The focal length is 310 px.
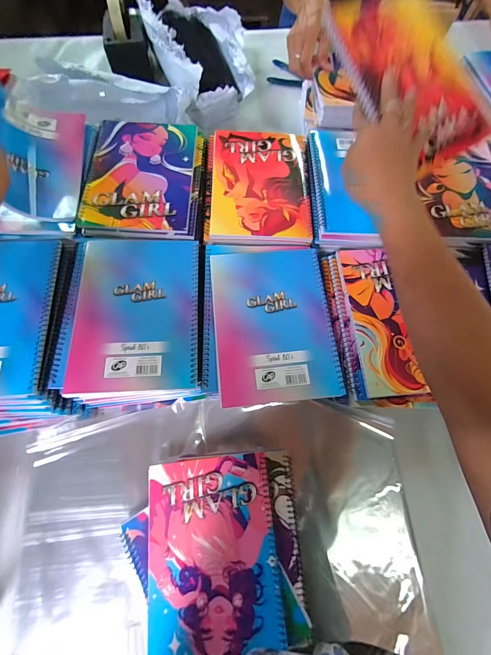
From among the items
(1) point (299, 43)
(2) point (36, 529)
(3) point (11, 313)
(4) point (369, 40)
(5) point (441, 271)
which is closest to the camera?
(5) point (441, 271)

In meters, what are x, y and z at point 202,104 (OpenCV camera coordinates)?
(-0.079, -0.419, 0.542)

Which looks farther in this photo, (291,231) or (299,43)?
(299,43)

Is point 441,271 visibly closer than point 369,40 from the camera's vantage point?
Yes

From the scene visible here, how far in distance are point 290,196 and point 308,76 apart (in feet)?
0.868

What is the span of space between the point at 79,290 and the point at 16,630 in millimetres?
386

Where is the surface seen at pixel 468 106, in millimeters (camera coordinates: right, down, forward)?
(258, -257, 329)

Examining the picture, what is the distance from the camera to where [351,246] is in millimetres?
438

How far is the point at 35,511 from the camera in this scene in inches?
16.32

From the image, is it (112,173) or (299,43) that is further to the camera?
(299,43)

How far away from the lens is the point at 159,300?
39.1 cm

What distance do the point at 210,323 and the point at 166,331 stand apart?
0.177 ft

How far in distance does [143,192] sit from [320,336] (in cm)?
31.7

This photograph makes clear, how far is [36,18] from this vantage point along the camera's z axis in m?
1.384

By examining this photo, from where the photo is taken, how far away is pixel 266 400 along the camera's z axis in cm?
36.4

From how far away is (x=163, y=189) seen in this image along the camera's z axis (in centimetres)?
43.0

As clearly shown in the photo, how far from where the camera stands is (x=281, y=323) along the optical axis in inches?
15.23

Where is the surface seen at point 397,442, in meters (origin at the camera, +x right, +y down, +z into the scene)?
(0.216, 0.160, 0.448)

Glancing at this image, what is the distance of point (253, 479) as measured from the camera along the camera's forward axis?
0.405 m

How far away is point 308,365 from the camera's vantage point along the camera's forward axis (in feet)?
1.227

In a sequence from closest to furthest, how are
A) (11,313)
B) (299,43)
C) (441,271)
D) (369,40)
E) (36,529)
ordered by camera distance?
(441,271), (369,40), (11,313), (36,529), (299,43)

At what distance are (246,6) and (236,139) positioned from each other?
2320mm

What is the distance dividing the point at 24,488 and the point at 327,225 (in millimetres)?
529
